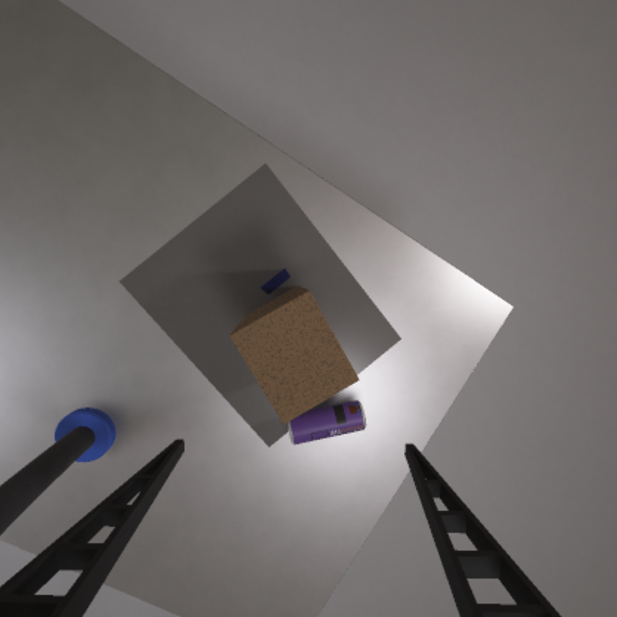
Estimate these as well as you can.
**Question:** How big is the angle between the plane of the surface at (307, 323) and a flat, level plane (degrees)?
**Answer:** 0

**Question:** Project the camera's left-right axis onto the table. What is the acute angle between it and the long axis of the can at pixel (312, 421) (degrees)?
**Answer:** 10

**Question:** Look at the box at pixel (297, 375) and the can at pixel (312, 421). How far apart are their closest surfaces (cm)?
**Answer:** 7

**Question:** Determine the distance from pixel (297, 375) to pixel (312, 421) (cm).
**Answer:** 23

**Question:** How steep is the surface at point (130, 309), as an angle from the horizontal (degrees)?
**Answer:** 0

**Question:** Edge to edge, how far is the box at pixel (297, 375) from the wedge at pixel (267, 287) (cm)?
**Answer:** 1

